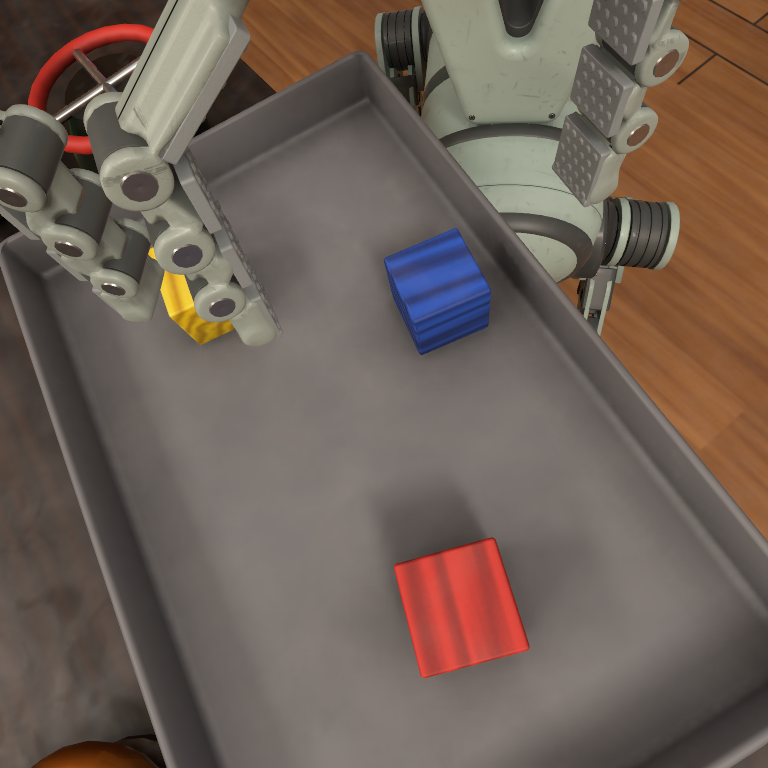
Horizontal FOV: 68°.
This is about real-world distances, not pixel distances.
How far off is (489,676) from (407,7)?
1.75m

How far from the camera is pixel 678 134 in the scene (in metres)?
1.32

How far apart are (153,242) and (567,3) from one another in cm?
59.5

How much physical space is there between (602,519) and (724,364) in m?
0.95

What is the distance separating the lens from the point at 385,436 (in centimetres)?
37.7

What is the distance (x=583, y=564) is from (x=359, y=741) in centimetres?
16.2

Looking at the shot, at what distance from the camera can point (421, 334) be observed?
362mm

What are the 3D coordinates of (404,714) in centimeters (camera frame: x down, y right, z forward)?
(18.6, 1.2, 31.9)

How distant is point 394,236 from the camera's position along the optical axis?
0.43m

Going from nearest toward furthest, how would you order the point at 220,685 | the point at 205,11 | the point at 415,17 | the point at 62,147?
1. the point at 205,11
2. the point at 62,147
3. the point at 220,685
4. the point at 415,17

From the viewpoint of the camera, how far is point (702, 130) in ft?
4.31

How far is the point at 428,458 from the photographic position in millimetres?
368

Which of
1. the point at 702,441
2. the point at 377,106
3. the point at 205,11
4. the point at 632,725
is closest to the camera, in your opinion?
the point at 205,11

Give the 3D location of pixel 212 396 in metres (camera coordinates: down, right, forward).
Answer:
(0.009, -0.122, 0.404)

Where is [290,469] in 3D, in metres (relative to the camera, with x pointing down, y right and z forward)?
(0.057, -0.062, 0.378)

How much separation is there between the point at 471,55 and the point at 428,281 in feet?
1.37

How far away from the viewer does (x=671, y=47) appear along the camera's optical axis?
15.5 cm

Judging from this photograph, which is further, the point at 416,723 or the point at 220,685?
the point at 220,685

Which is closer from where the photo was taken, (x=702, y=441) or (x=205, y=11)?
(x=205, y=11)

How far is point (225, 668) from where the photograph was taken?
340mm

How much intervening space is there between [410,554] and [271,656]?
0.335 feet

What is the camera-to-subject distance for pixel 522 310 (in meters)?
0.40

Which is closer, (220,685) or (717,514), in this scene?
(717,514)
